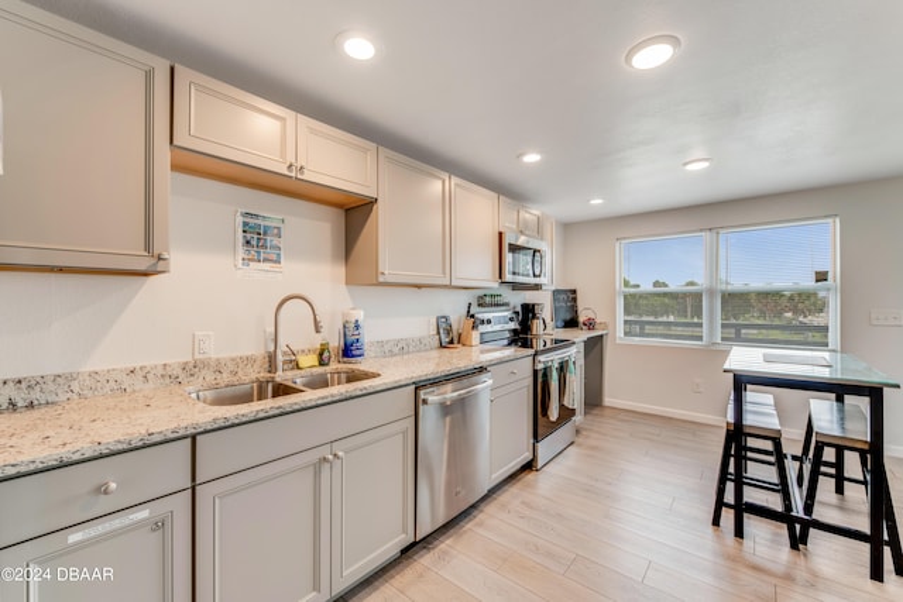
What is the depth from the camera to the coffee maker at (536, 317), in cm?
388.9
